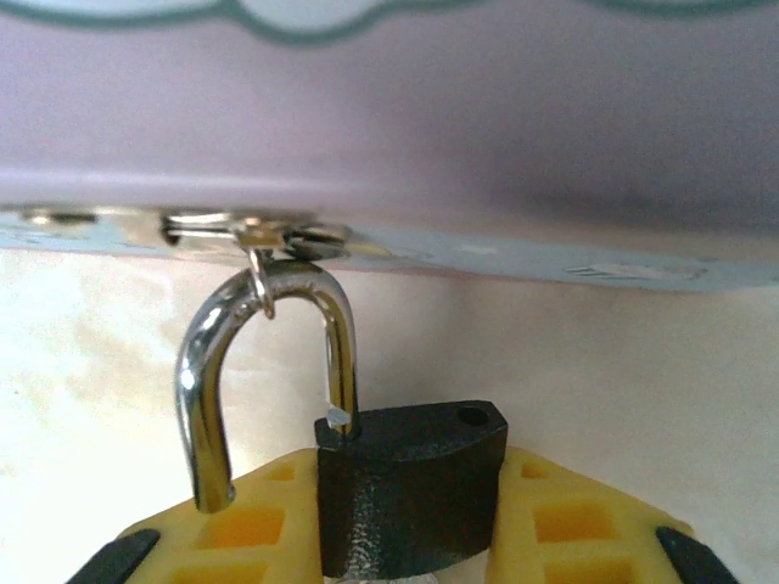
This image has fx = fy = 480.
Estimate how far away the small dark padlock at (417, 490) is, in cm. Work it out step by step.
Actual size ≈ 2.8 cm
Endpoints: (318, 498), (496, 484)
Size in pixels = √((496 − 318)² + (498 − 484)²) = 179 px
Depth = focal length × actual size ÷ size in pixels = 480 × 2.8 ÷ 179 = 7.5 cm
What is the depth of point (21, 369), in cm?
10.4
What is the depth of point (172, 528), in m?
0.064
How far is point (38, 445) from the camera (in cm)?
10.3
